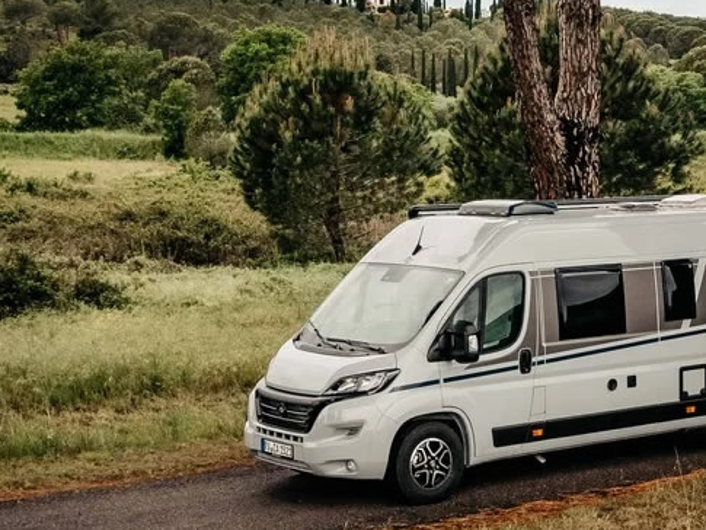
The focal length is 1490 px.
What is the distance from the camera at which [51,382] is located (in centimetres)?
1667

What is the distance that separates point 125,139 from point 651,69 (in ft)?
150

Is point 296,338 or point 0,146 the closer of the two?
point 296,338

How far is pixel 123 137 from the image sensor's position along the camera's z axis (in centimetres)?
7603

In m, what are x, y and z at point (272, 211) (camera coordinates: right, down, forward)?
(-1.81, -1.23, 35.01)

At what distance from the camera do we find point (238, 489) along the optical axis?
11910mm

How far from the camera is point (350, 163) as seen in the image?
113 feet

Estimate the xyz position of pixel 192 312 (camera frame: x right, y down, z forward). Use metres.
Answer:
(-2.52, 0.76, 24.21)

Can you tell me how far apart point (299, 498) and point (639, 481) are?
2.71 metres

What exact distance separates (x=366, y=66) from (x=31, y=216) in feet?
34.6

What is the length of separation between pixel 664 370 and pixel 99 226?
26944 millimetres

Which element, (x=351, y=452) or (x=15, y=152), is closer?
(x=351, y=452)

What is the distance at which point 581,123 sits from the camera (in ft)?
56.3

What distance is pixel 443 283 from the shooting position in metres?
11.8

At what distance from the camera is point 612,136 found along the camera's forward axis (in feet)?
105

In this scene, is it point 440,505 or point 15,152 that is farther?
point 15,152

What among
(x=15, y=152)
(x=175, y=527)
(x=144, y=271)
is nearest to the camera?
(x=175, y=527)

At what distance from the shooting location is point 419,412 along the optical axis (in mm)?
11178

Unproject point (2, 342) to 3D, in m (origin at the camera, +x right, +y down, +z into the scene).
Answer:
(-4.62, 1.04, 20.45)

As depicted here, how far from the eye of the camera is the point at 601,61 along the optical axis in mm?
31566

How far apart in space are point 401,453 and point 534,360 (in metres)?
1.39

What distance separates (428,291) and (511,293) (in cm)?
66

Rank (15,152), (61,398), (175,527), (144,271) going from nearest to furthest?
(175,527) < (61,398) < (144,271) < (15,152)
